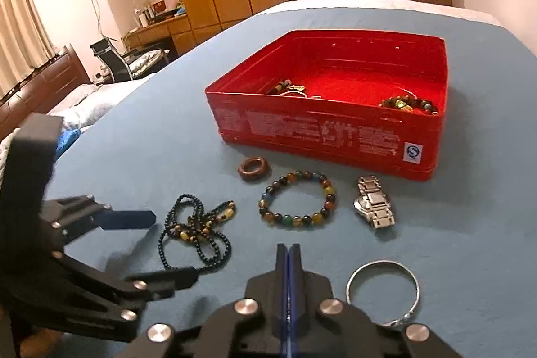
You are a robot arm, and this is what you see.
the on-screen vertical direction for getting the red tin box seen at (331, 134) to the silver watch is down
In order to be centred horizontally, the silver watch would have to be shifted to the left.
